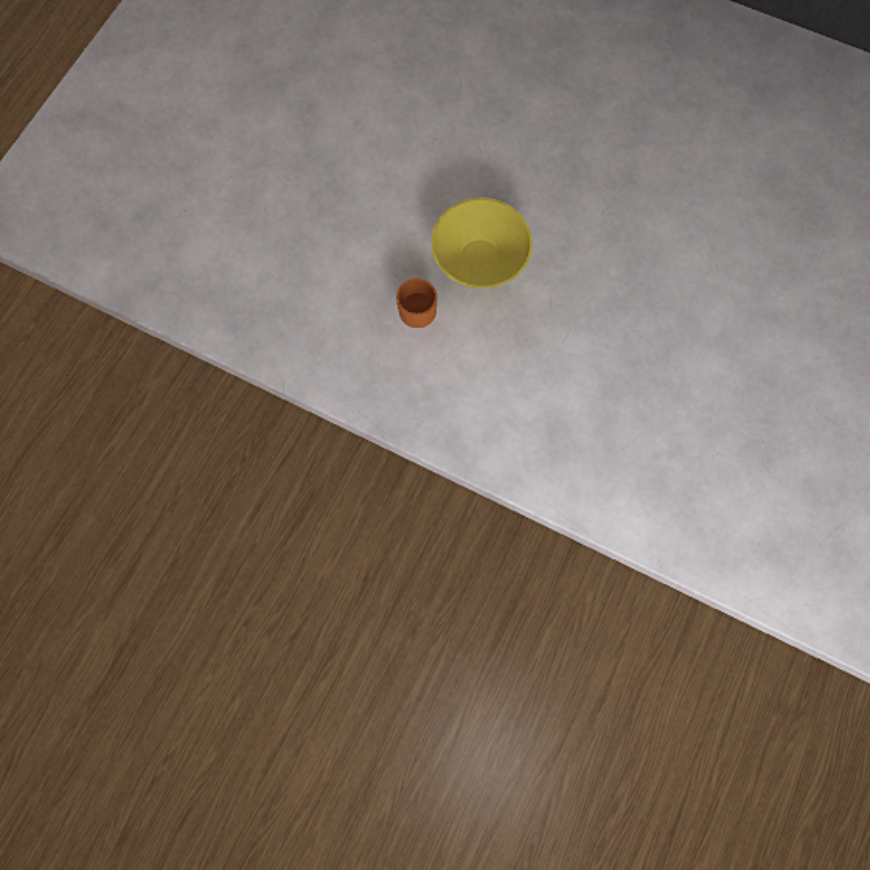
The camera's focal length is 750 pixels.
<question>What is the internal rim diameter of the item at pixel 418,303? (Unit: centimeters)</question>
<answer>4</answer>
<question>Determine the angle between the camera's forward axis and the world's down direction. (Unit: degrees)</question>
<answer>16</answer>
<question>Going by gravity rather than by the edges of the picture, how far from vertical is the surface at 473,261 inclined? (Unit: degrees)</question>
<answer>89</answer>
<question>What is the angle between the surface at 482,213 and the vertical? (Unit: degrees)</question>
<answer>41</answer>
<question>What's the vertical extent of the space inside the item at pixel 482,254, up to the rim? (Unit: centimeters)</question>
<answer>3</answer>
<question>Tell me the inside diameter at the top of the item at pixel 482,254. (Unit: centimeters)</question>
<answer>11</answer>
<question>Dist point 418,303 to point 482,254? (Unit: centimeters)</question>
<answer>9</answer>
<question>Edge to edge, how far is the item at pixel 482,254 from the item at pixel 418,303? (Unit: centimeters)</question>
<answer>2</answer>
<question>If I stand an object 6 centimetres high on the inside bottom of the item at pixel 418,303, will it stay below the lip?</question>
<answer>No.</answer>
